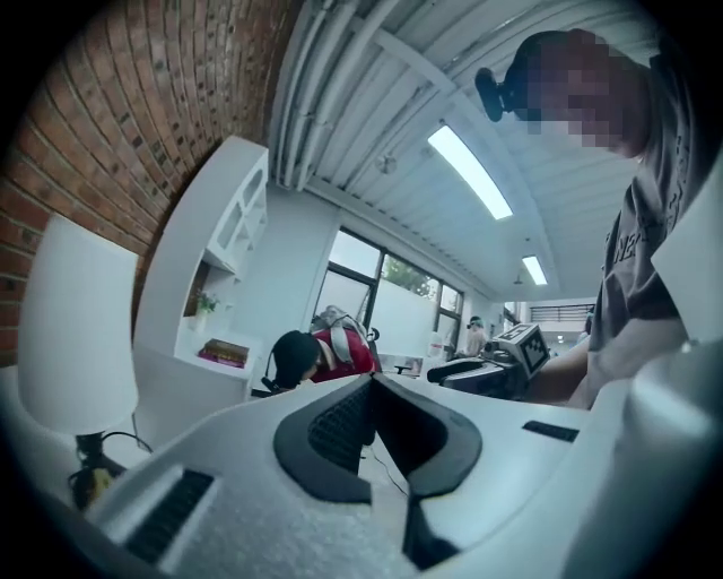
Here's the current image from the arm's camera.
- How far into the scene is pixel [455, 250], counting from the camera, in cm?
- I'd say 301.6 cm.
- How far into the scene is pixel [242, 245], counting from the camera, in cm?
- I'd say 118.4 cm.
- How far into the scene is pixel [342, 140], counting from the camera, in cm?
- I'd say 148.3 cm.
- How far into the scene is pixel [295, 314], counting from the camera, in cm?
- I'd say 197.7 cm.
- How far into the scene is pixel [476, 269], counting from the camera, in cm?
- I'd say 347.0 cm.
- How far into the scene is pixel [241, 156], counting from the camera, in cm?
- I'd say 64.8 cm.
